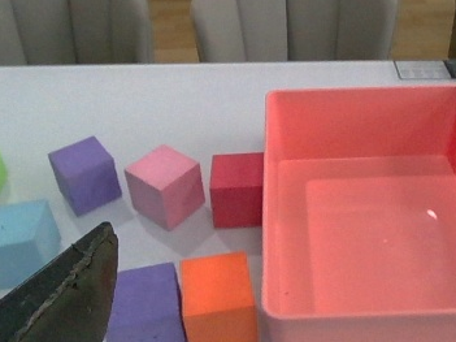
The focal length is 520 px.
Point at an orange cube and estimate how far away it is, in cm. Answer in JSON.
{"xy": [217, 293], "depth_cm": 43.6}
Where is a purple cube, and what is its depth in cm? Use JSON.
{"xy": [82, 165], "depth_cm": 59.2}
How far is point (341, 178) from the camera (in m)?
0.656
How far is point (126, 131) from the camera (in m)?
0.763
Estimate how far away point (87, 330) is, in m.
0.086
